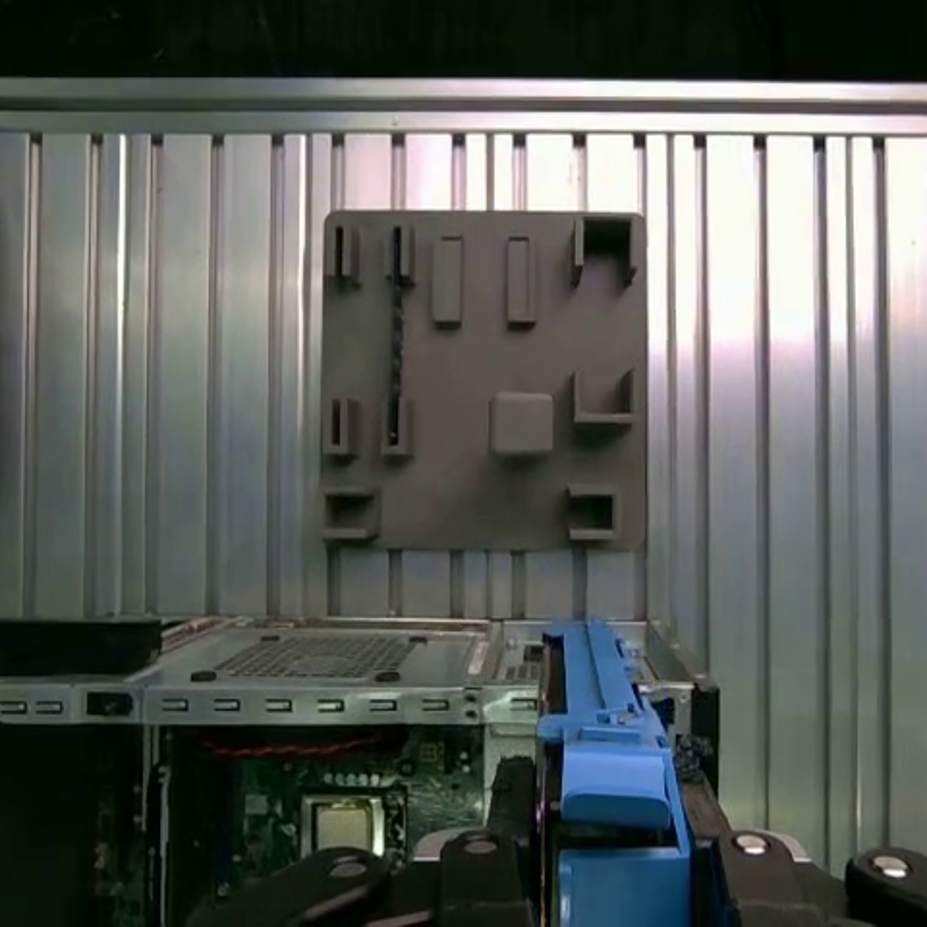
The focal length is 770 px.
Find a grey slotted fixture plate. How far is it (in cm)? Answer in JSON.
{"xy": [499, 474], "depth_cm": 48.8}
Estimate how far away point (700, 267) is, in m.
0.500
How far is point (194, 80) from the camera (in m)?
0.494
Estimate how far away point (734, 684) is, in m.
0.495
